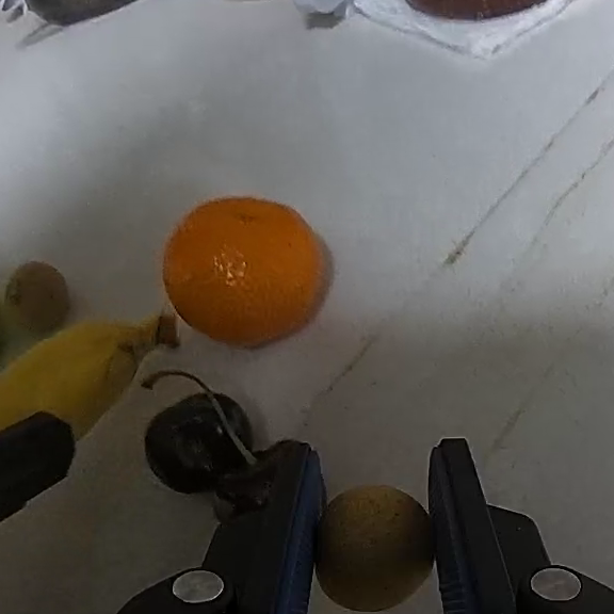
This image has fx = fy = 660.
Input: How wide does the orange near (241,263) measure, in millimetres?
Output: 48 millimetres
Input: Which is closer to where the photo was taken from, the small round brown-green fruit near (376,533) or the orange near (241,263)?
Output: the small round brown-green fruit
